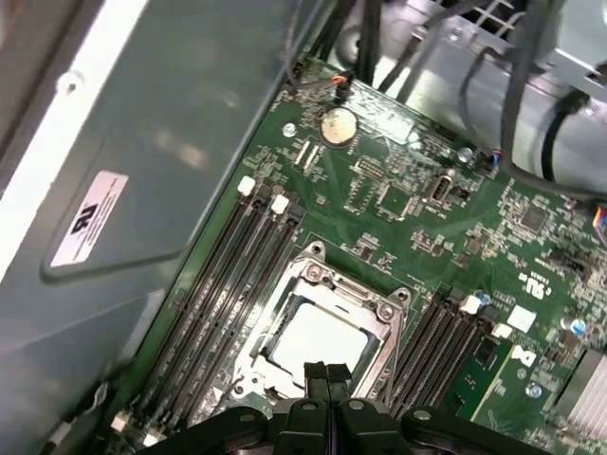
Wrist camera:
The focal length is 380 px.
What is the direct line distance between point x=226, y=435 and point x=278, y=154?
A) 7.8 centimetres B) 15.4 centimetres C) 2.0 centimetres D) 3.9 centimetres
B
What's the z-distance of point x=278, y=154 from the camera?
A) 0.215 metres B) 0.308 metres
A
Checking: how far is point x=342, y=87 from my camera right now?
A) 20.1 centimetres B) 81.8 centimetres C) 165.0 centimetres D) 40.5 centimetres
A
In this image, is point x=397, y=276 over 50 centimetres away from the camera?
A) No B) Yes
A
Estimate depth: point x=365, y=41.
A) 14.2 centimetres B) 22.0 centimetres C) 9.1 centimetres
B
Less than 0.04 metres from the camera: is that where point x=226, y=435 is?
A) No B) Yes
A
